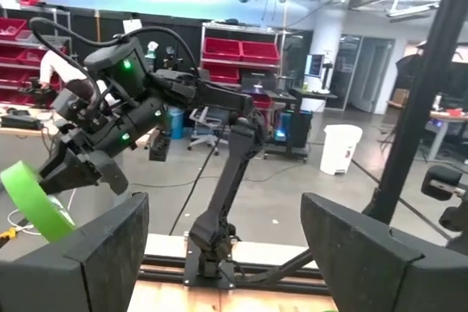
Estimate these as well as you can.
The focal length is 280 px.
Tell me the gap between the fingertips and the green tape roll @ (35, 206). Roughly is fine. approximately 10 in
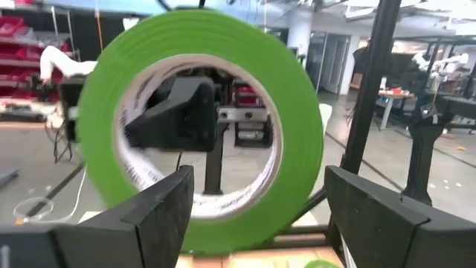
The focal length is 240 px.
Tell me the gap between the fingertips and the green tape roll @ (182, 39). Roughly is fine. approximately 3 in
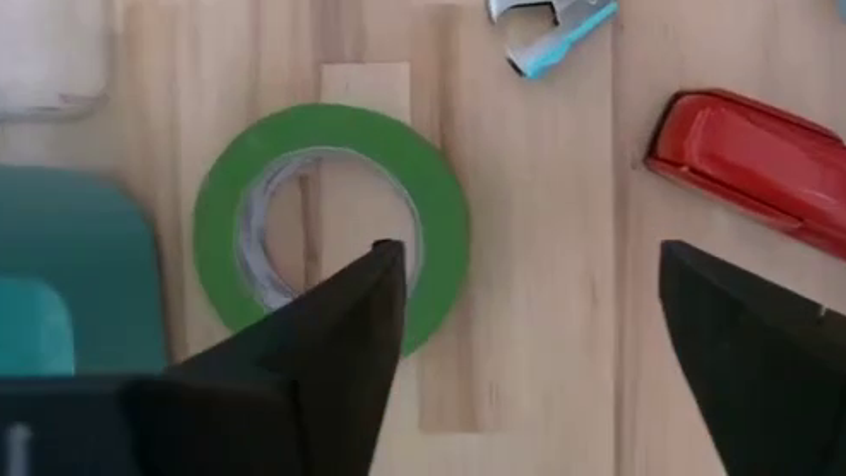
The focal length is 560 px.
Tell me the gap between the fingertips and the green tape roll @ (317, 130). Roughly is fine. approximately 6 in
